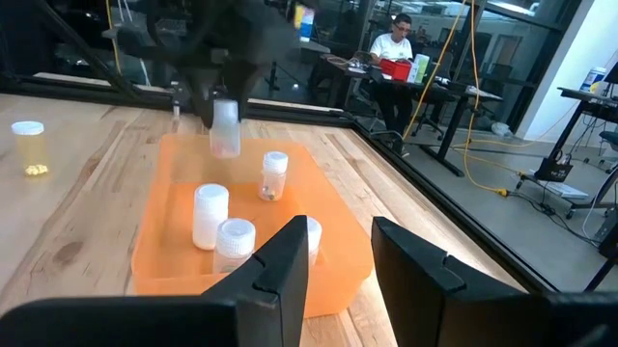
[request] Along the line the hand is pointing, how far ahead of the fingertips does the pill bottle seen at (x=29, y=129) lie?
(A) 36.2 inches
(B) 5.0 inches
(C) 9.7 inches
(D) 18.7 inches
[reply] C
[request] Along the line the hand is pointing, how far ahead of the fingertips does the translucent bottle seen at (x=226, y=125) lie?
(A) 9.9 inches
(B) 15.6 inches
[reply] A
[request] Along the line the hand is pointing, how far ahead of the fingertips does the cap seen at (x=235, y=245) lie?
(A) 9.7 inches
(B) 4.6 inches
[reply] B
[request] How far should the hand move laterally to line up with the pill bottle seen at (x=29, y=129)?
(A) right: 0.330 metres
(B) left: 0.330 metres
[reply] B
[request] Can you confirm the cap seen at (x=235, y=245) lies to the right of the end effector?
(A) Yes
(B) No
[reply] B
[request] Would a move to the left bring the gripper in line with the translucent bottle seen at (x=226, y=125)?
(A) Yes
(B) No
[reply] A
